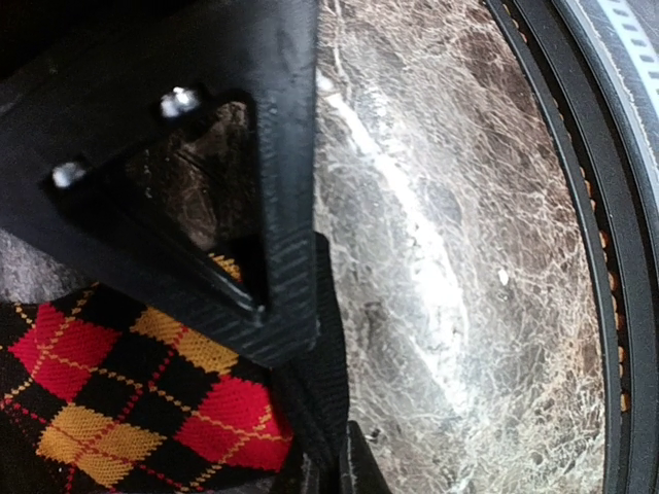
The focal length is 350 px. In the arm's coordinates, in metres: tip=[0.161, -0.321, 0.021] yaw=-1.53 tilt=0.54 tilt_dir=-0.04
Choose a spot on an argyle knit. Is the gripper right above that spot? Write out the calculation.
Argyle knit: at (125, 402)
Where the gripper would land: (329, 435)
Gap right in the image ≈ -0.066 m
Gap up in the image ≈ 0.005 m
Image right, in the arm's axes = (cos(yaw), sin(yaw)) = (cos(-1.53), sin(-1.53)) = (0.041, -0.999)
Image up, in the arm's axes = (-sin(yaw), cos(yaw)) = (0.999, 0.041)
Move = gap right × image right + gap up × image up = -0.066 × (0.041, -0.999) + 0.005 × (0.999, 0.041) = (0.002, 0.066) m
Target = tip + move = (0.161, -0.321) + (0.002, 0.066) = (0.163, -0.255) m
Length of the move = √(0.002² + 0.066²) = 0.066 m
Lined up (within 0.02 m)? 0.066 ≥ 0.02, so no
